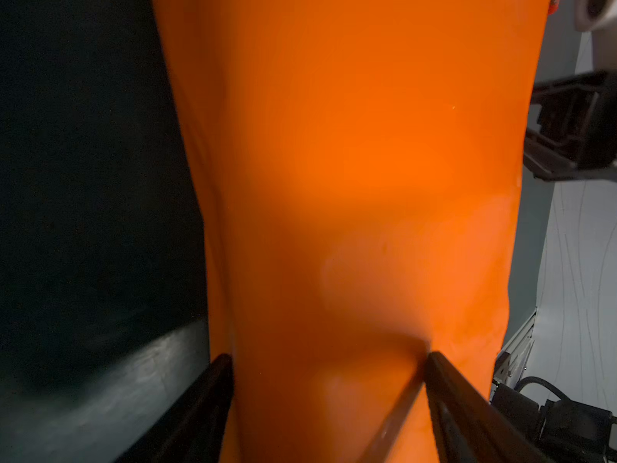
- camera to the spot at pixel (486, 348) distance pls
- Around 11.0 centimeters.
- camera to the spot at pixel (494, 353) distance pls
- Around 11.5 centimeters.
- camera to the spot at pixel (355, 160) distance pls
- Around 6.1 centimeters.
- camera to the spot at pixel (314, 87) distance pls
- Around 5.4 centimeters.
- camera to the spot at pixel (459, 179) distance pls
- Around 7.8 centimeters.
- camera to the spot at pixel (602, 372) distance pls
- Around 49.9 centimeters.
